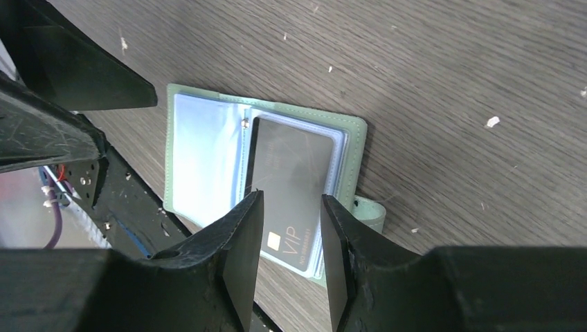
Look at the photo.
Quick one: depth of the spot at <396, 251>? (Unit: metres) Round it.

0.08m

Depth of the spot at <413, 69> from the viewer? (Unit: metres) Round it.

0.14m

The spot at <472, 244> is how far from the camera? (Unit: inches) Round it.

5in

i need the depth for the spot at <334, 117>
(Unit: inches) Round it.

6in

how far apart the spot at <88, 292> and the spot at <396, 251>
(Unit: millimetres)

67mm

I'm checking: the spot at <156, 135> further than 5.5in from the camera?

Yes

